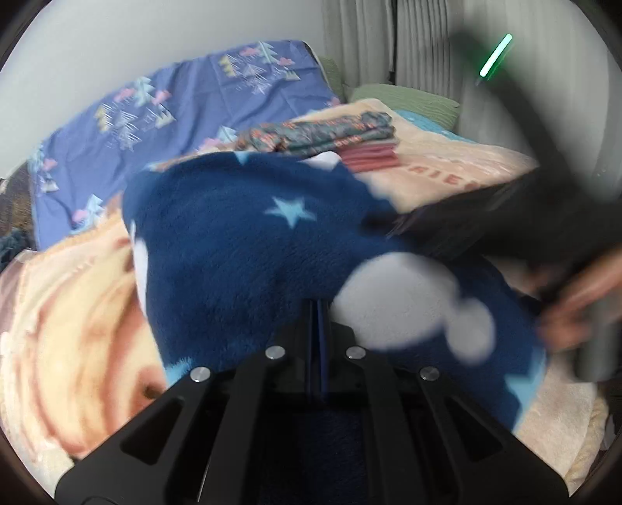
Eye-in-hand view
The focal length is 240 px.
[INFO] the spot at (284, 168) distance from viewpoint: 16.3 cm
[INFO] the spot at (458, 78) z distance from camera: 68.7 cm
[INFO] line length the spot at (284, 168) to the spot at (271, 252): 7.7 cm
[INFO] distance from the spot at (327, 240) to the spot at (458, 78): 110.7 cm
